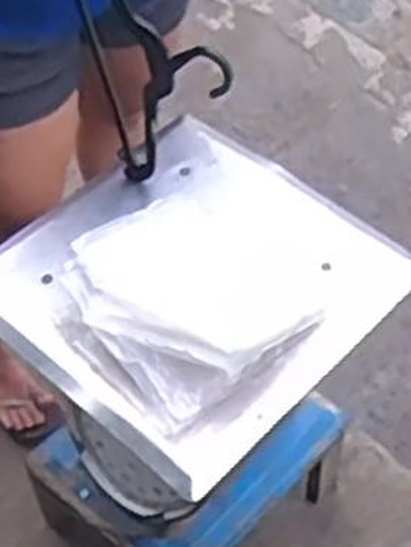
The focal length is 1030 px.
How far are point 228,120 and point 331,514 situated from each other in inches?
42.06

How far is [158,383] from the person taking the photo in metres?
0.995

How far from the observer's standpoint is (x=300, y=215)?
3.843 feet

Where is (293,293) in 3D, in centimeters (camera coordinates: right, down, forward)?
(9.5, 2.2, 111.2)

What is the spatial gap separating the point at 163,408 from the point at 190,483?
0.080m

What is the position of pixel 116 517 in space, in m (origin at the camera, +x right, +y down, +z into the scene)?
(-0.114, 0.309, 1.281)

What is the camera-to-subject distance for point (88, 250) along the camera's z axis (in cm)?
105.7

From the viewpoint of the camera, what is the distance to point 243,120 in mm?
2277

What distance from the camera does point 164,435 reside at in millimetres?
1000

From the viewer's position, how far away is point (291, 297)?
1.107 metres

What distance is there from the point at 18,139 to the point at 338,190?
1.010 metres

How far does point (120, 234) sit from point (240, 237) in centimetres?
14.5

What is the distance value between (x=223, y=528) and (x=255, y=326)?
1.060ft

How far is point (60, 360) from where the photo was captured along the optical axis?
42.02 inches

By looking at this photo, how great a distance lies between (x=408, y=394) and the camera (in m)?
1.821

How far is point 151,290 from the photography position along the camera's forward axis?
107.6 cm

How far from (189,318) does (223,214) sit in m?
0.156

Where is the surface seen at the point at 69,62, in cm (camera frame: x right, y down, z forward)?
(-16.5, -25.4, 129.0)
